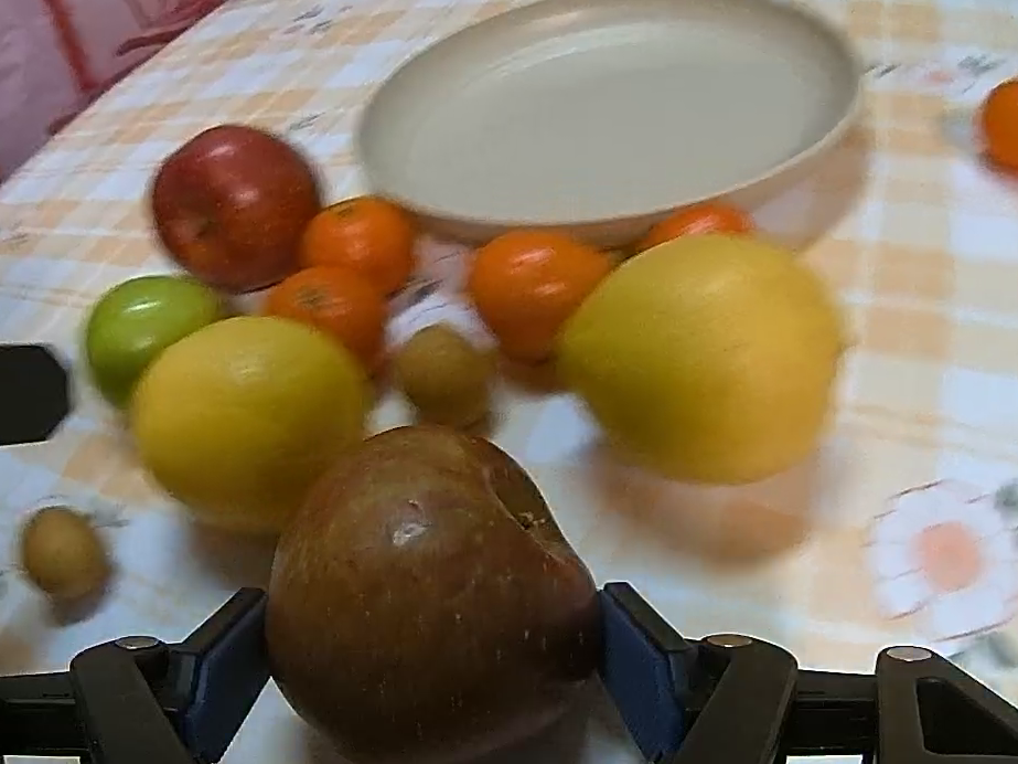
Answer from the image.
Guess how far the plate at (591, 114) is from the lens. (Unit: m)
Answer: Roughly 0.311 metres.
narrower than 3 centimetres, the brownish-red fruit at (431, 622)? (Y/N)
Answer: N
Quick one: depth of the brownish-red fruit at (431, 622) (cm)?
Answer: 11.7 centimetres from the camera.
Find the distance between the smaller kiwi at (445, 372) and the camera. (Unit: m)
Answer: About 0.214 metres from the camera.
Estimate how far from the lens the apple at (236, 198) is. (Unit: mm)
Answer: Approximately 265 millimetres.
